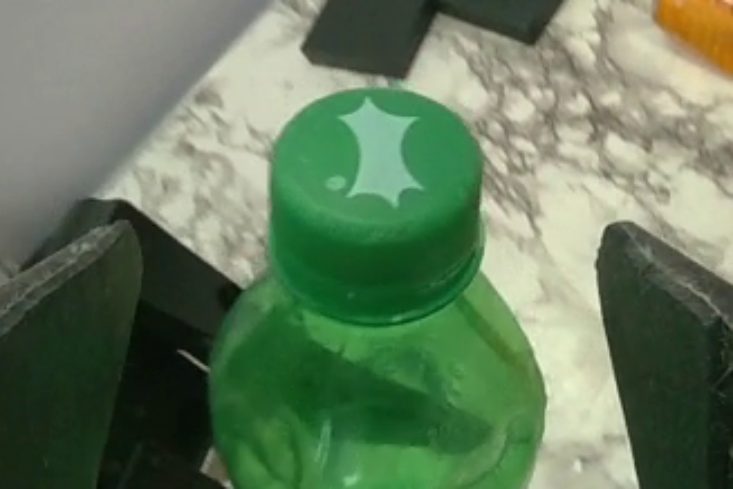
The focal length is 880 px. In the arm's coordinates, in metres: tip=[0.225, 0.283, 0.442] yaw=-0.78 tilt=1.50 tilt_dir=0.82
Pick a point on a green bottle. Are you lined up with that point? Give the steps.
Green bottle: at (375, 380)
Going straight down, the gripper lands at: (364, 242)
Gap right in the picture ≈ 0.001 m
Gap up in the picture ≈ -0.023 m
Picture right, in the arm's axes = (cos(yaw), sin(yaw)) = (cos(-0.78), sin(-0.78)) = (0.711, -0.703)
Picture up, in the arm's axes = (-sin(yaw), cos(yaw)) = (0.703, 0.711)
Move = gap right × picture right + gap up × picture up = 0.001 × (0.711, -0.703) + (-0.023) × (0.703, 0.711) = (-0.015, -0.017) m
New position = tip + move = (0.225, 0.283) + (-0.015, -0.017) = (0.210, 0.266) m
Length of the move = √((-0.015)² + (-0.017)²) = 0.023 m
Lined up (within 0.02 m)? 0.023 ≥ 0.02, so no
